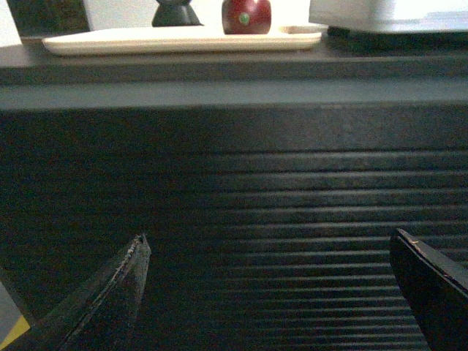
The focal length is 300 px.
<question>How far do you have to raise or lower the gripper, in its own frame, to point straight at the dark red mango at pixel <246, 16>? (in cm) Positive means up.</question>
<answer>6.2</answer>
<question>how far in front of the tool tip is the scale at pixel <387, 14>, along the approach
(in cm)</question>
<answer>22.4</answer>
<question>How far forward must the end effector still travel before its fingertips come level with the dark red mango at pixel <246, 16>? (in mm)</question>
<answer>369</answer>
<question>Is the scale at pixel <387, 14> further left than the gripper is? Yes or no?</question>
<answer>No.</answer>
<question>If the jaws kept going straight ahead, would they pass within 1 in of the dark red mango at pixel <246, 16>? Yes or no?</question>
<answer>No.</answer>
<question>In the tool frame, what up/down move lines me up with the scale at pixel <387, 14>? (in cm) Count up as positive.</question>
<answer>6.6</answer>
